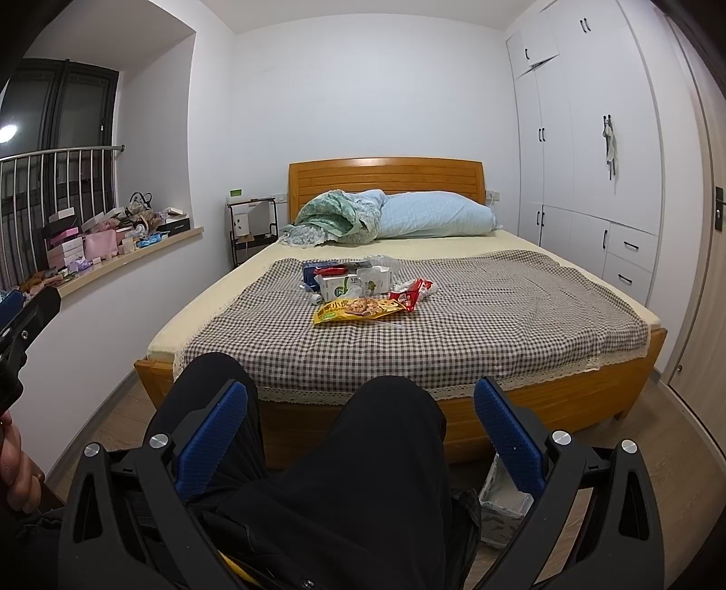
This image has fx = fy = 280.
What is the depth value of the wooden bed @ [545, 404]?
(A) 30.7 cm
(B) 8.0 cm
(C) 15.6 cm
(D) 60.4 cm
D
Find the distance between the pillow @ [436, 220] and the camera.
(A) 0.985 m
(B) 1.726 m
B
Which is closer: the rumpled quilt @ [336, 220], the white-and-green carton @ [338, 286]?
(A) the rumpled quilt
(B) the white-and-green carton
B
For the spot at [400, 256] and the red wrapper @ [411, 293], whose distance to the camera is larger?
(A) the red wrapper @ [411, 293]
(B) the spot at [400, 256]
B
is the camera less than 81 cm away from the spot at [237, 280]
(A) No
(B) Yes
A
